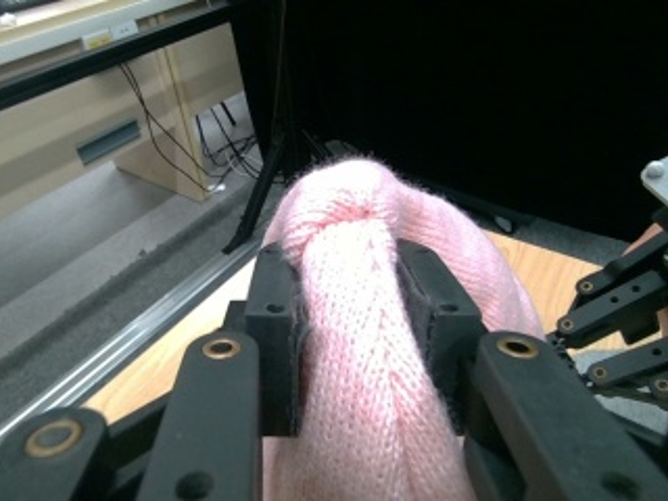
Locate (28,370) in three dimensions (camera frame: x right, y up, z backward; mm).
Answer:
(-817, -321, -1141)

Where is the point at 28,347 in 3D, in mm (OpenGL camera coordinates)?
(-858, -273, -1198)

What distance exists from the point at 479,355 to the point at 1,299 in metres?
1.670

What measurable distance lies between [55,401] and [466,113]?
137.2 cm

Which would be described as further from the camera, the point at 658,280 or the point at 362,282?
the point at 658,280

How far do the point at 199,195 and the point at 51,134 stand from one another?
0.602 metres

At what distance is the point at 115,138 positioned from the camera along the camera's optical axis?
4.422 feet

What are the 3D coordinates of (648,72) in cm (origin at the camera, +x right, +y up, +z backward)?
(70.2, 40.1, -107.1)

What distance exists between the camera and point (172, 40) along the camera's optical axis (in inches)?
40.35

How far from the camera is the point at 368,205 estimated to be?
0.346 feet

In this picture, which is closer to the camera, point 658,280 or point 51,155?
point 658,280

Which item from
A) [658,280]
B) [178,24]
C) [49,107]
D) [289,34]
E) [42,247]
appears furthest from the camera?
[42,247]

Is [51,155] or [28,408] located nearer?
[28,408]

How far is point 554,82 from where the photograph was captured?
1.187 meters

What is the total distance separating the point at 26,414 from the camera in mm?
1047

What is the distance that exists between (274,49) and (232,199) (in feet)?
2.051

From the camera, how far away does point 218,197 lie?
1.733m

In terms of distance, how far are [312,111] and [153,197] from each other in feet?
2.364

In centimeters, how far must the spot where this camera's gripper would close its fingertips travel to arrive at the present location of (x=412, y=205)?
3.2

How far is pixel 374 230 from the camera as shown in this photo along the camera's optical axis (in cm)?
9.8

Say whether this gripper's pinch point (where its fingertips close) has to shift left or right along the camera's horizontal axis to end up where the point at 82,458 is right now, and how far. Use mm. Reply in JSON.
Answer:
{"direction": "left", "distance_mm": 30}

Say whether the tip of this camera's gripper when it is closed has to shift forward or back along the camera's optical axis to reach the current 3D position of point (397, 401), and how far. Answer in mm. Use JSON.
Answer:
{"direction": "back", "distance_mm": 37}

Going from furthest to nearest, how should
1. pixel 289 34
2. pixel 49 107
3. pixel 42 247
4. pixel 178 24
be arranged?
pixel 42 247, pixel 289 34, pixel 49 107, pixel 178 24

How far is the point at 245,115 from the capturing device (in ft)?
7.428

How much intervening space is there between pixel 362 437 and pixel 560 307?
0.455 m

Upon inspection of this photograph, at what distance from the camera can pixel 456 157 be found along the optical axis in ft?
4.889

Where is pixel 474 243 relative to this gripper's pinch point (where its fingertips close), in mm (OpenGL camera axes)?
(42, 10, -26)
